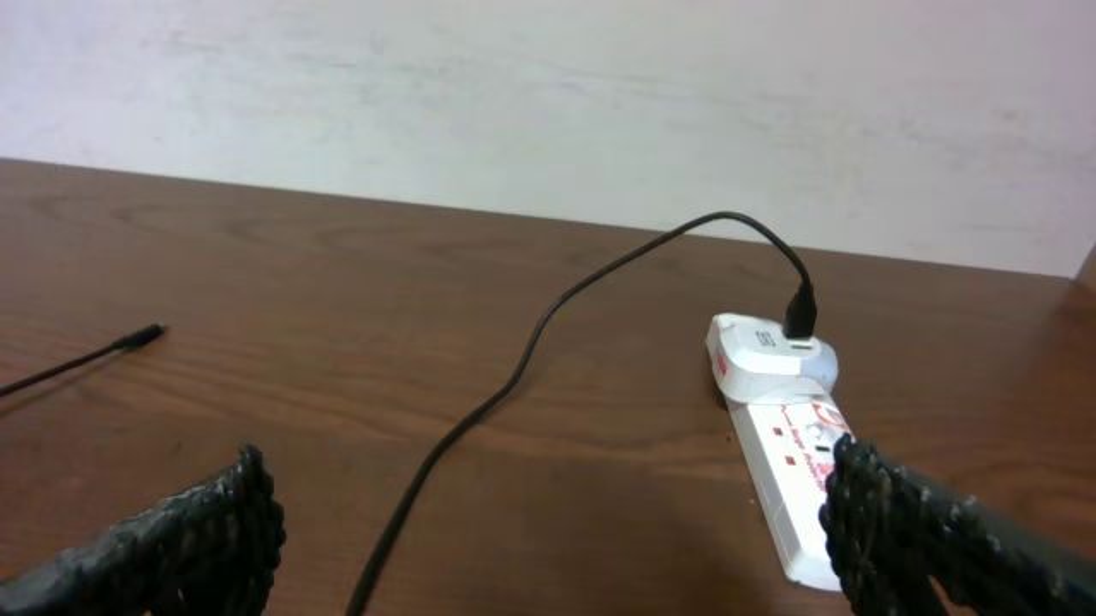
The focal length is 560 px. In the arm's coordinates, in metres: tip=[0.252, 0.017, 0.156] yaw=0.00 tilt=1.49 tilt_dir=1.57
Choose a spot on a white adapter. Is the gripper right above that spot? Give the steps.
White adapter: pixel (774, 370)
Spot straight below the gripper: below the image
Error right in the image ≈ 0.142 m
Error up in the image ≈ 0.201 m
Image right, in the arm's axes = (cos(yaw), sin(yaw)) = (cos(0.00), sin(0.00)) = (1.000, 0.000)
Image up, in the arm's axes = (-sin(yaw), cos(yaw)) = (0.000, 1.000)
Move = error right · image right + error up · image up = 0.142 · (1.000, 0.000) + 0.201 · (0.000, 1.000) = (0.142, 0.201) m
New position = tip + move = (0.252, 0.017) + (0.142, 0.201) = (0.394, 0.218) m
Length of the move = √(0.142² + 0.201²) = 0.246 m
Lined up (within 0.02 m)? 0.246 ≥ 0.02, so no
